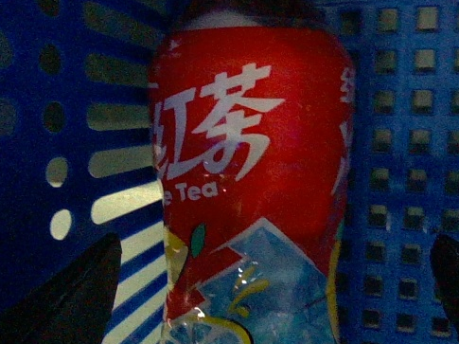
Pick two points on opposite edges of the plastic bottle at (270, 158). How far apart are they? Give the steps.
True size ≈ 5.9 cm
Endpoints: (153, 158), (349, 158)
Size in pixels = 349 - 153 = 196 px
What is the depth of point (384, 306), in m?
0.157
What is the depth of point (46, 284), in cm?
7.8
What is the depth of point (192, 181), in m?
0.105
